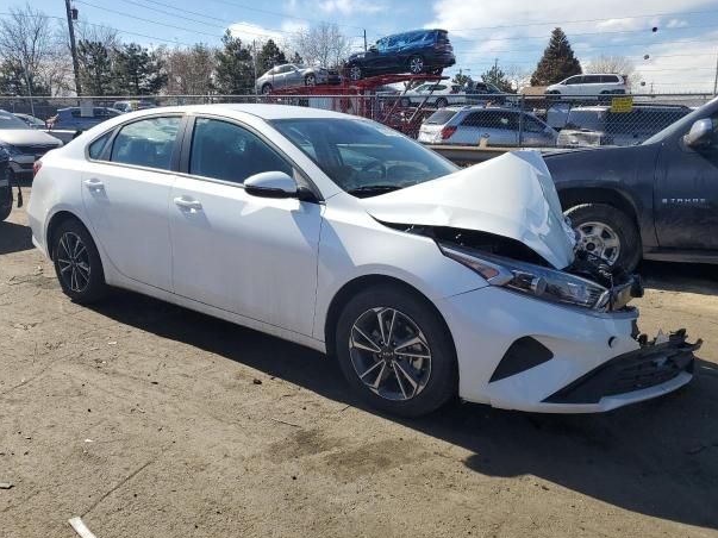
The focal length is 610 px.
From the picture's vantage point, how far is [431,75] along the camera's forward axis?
20.5 m

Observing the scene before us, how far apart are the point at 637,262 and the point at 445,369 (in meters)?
3.56

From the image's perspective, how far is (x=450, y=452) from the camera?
303cm

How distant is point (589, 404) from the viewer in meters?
2.90

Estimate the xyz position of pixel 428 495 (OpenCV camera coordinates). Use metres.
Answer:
(0.30, 0.99, 2.70)

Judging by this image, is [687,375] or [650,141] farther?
[650,141]

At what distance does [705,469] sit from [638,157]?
140 inches

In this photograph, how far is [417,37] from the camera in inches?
870

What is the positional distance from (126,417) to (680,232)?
4826 mm

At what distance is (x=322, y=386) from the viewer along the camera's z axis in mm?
3752

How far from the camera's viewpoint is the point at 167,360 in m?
4.09

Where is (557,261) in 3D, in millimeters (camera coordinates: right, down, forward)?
(1000, -39, 3095)

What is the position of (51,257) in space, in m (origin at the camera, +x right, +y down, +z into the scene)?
(-2.58, -0.10, 5.16)

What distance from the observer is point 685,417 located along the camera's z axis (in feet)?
11.1

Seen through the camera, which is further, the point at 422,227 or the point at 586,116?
the point at 586,116

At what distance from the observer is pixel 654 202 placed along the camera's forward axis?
18.4ft

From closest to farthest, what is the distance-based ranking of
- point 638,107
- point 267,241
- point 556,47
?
point 267,241 → point 638,107 → point 556,47

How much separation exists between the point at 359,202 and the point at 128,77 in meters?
55.9

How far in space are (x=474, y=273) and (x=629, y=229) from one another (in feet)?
11.2

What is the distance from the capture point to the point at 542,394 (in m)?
2.92

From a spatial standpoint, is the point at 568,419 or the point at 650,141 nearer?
the point at 568,419

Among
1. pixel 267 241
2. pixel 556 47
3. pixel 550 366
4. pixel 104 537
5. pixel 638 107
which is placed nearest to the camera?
pixel 104 537

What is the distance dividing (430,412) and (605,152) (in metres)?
3.83
